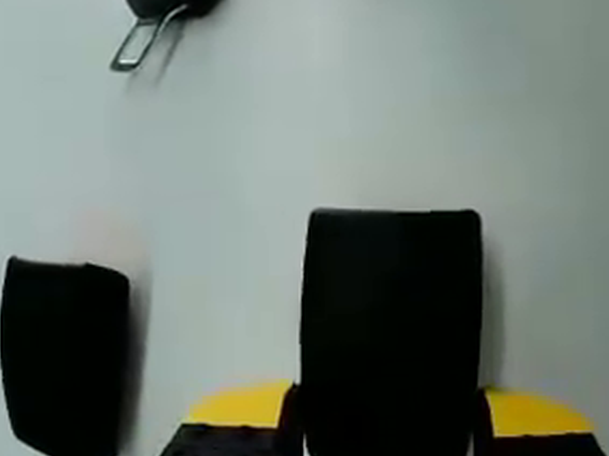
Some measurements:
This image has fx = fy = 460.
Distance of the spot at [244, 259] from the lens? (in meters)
0.169

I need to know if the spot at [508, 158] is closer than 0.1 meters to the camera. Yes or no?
No.

